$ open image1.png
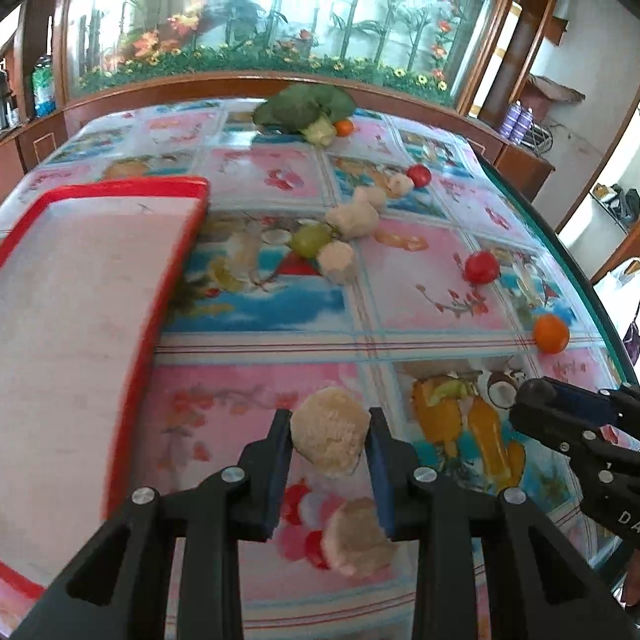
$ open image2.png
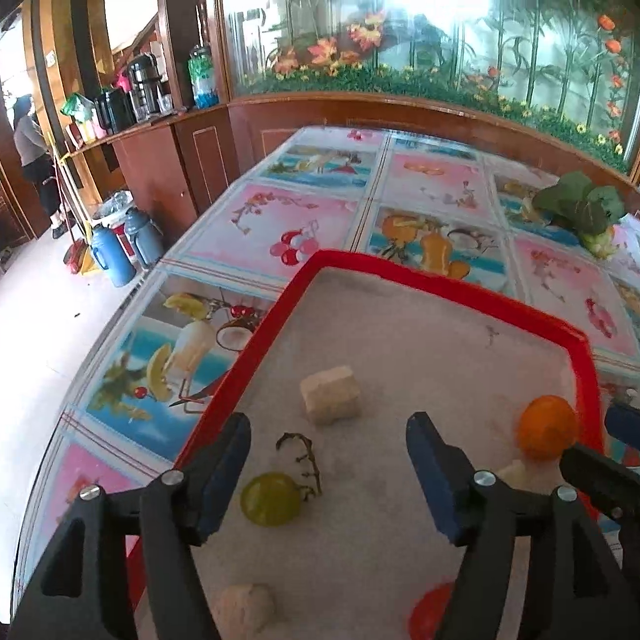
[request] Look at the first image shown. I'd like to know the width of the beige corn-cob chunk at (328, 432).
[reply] 3 centimeters
